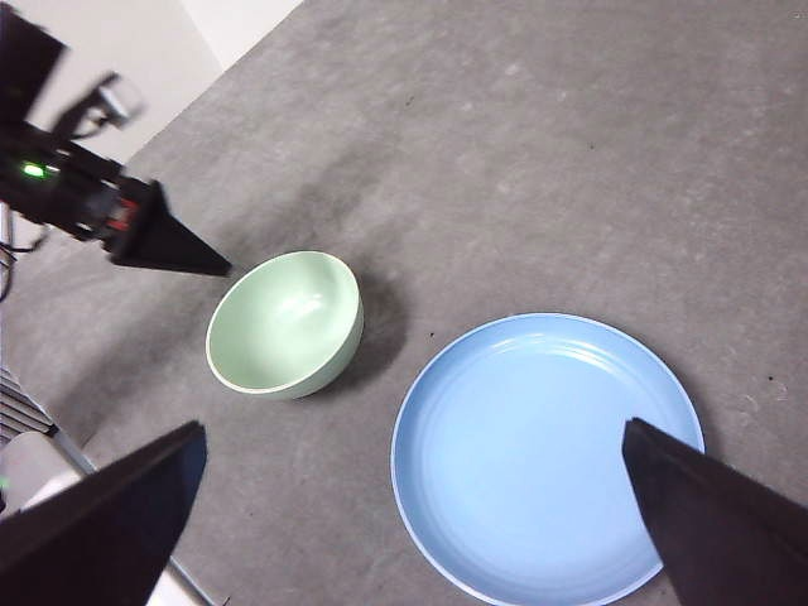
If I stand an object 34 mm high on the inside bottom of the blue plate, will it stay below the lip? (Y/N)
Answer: N.
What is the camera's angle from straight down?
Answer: 39°.
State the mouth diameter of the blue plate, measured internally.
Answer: 189 mm.
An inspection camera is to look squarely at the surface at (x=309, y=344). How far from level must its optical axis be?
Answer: 87°.
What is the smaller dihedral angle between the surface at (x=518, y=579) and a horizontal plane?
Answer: 24°.
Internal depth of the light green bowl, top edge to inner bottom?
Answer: 48 mm.
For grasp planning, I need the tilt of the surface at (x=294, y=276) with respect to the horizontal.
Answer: 61°.
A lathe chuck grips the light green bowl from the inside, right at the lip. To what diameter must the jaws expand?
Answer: 131 mm.
